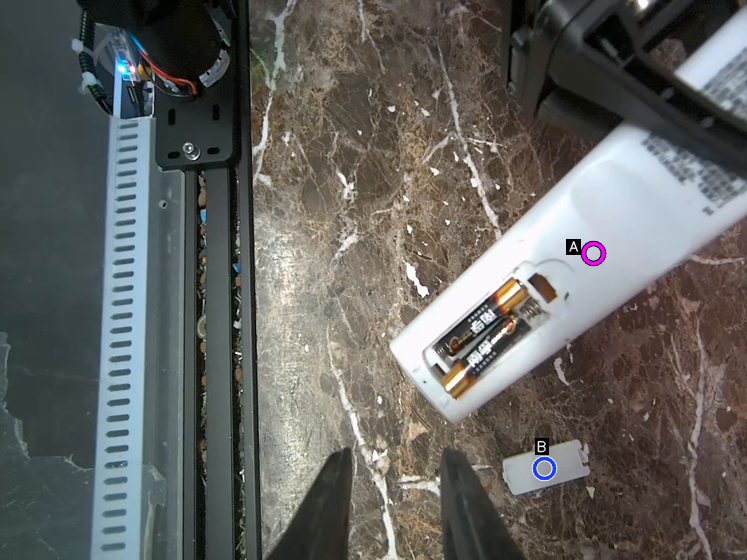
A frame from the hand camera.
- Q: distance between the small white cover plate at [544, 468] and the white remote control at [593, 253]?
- ~18.9 centimeters
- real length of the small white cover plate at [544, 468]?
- ~6.7 centimeters
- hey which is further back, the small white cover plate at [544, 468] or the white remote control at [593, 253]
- the small white cover plate
